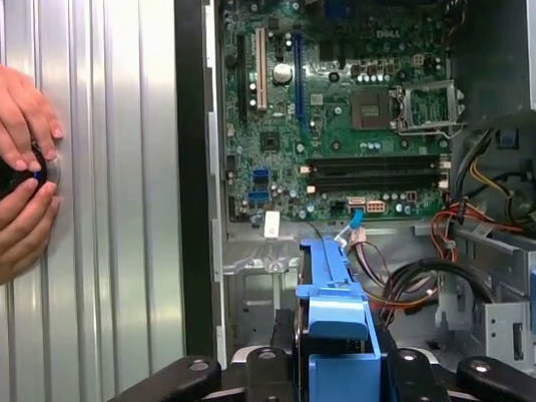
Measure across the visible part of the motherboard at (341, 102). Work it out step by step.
Physical size ≈ 21.6 cm
Opposite edges: (340, 19), (344, 216)
Apparent size = √((344 − 340)² + (216 − 19)²) = 197 px
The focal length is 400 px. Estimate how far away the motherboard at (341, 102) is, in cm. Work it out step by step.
Depth = focal length × physical size ÷ apparent size = 400 × 21.6 ÷ 197 = 43.9 cm
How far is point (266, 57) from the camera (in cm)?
42.8
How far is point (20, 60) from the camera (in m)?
0.443
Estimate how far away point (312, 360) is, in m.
0.115
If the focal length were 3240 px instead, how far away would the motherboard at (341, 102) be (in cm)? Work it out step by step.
Depth = focal length × physical size ÷ apparent size = 3240 × 21.6 ÷ 197 = 355.2 cm
